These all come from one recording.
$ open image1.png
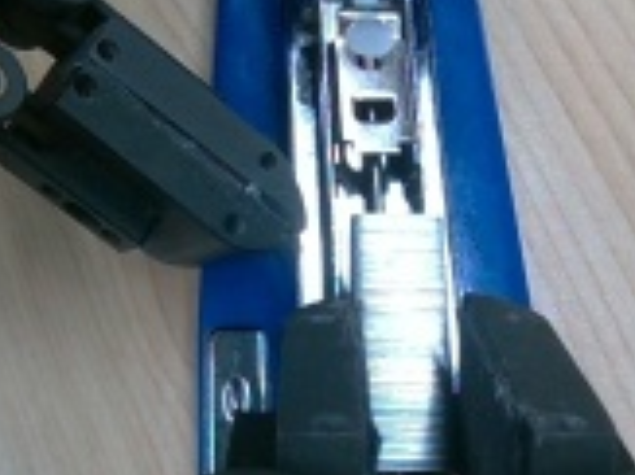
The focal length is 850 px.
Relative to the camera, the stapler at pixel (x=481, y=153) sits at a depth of 15.2 centimetres.
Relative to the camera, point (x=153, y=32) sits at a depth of 17.1 centimetres.
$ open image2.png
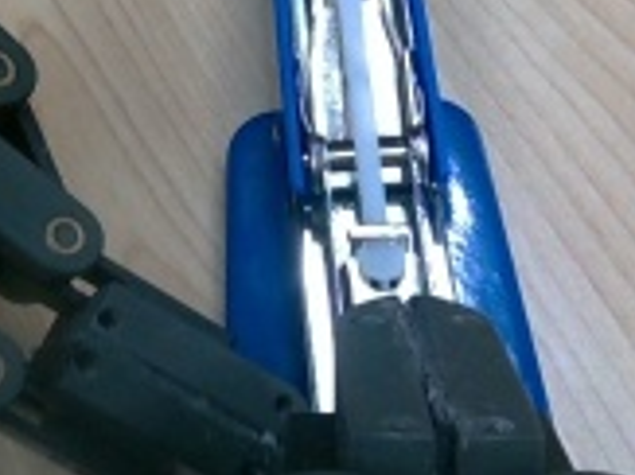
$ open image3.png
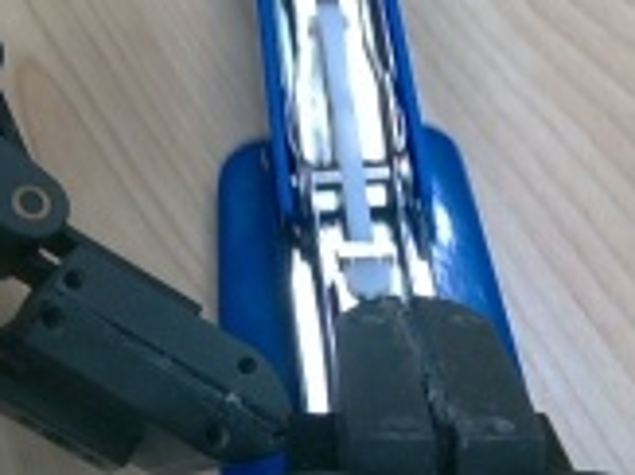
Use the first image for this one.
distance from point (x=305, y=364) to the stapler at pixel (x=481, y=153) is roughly 8.1 centimetres
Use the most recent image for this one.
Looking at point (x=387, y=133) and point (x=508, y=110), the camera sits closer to point (x=387, y=133).
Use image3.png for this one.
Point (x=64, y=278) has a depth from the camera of 11.1 centimetres.
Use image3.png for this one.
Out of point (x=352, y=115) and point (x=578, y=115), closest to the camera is point (x=352, y=115).
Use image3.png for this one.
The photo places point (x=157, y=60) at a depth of 19.4 centimetres.
